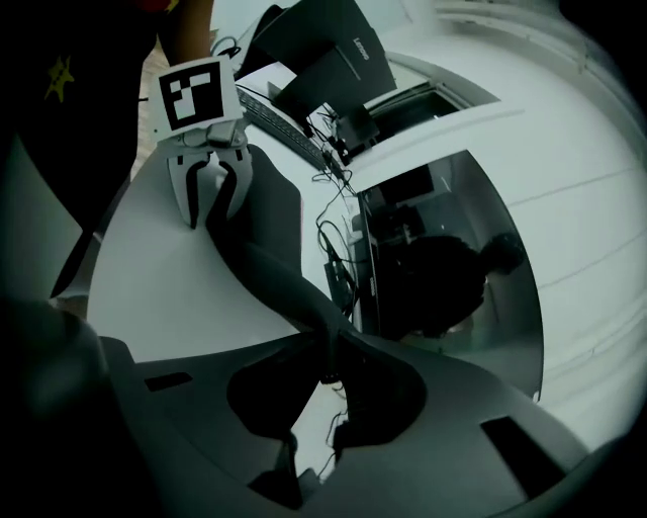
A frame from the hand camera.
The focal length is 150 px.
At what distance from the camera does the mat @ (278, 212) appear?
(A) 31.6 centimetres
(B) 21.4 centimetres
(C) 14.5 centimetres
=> A
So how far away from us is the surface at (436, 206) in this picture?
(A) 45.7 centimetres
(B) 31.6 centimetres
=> B
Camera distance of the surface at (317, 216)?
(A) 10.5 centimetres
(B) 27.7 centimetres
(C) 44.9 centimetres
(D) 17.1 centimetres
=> C
